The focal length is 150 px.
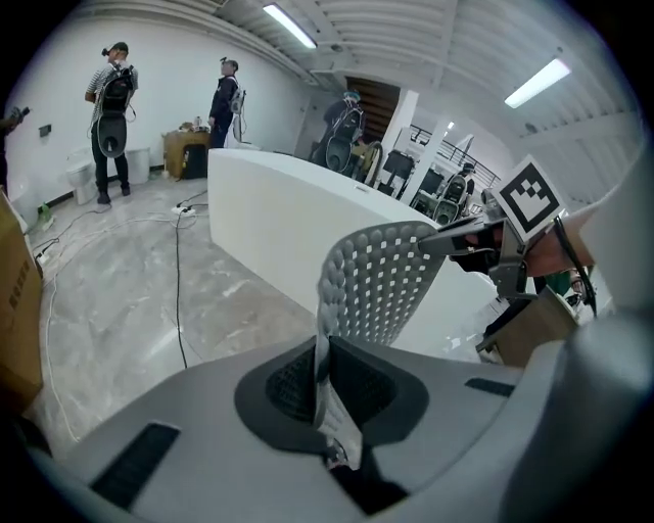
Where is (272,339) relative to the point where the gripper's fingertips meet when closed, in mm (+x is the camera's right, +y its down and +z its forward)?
(-228, 272, 471)

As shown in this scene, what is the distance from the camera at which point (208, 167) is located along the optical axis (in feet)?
2.117

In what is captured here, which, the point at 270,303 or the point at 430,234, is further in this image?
the point at 270,303

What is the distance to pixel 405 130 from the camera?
2876 mm

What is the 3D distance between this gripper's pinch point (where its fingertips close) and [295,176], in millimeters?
545

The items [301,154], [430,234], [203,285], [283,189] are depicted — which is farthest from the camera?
[301,154]

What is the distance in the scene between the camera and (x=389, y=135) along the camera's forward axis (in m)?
2.724

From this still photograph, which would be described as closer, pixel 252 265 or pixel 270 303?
pixel 270 303

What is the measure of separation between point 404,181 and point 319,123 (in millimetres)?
3463

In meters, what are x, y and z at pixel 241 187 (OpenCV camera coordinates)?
(-0.381, -0.336, 0.616)

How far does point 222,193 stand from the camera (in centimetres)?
68.9

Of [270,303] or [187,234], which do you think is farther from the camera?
[187,234]

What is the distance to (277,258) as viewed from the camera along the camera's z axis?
2.351ft

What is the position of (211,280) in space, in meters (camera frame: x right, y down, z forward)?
(-0.585, 0.099, 0.684)

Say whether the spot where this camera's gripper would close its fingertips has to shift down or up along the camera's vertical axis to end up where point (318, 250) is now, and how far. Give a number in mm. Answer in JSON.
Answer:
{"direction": "up", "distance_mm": 94}

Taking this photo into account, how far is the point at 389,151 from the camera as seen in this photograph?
3.062 metres

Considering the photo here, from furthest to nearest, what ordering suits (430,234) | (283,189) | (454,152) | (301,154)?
(301,154) > (454,152) > (283,189) > (430,234)

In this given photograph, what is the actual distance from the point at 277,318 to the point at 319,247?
0.378m

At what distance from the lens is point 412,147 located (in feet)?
9.847

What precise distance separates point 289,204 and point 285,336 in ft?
1.774

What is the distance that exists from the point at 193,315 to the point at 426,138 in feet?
16.016

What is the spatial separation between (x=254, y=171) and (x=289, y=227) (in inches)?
10.97

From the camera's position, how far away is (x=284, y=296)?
78.1 centimetres

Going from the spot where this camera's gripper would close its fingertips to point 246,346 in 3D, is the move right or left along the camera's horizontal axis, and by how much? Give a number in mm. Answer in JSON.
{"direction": "left", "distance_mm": 313}

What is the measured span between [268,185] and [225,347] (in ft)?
2.138

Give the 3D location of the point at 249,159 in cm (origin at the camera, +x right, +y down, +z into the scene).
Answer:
(-31.4, -42.0, 53.7)

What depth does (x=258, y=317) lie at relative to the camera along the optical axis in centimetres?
63.7
